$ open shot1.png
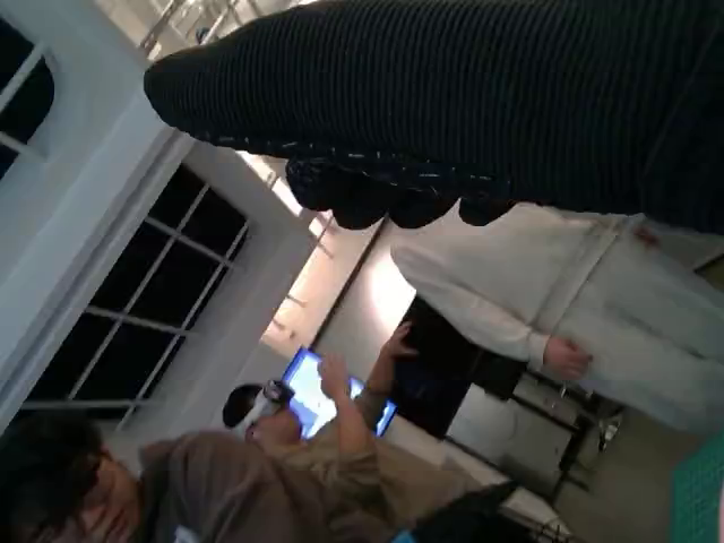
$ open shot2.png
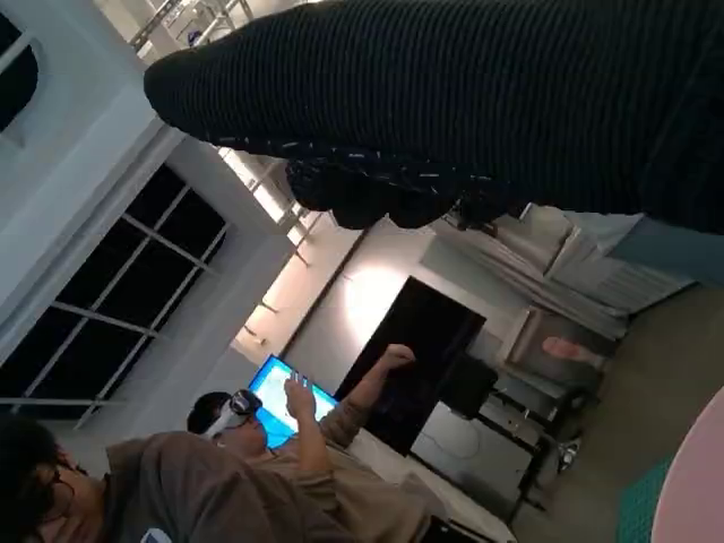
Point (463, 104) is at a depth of 6.3 centimetres.
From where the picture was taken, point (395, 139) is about 7.0 centimetres away.
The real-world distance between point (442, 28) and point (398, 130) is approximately 1.5 centimetres.
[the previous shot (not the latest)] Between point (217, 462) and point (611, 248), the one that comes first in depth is point (217, 462).
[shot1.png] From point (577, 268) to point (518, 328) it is 16.7 centimetres.
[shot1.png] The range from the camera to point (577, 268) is 90.2 centimetres.
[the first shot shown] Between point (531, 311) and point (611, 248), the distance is 19.7 centimetres.
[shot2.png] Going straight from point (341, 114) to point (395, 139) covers 1.0 centimetres.
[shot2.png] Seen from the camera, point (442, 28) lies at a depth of 6.3 centimetres.
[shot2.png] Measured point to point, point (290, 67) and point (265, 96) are 0.7 centimetres apart.
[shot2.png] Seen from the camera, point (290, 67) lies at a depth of 7.3 centimetres.
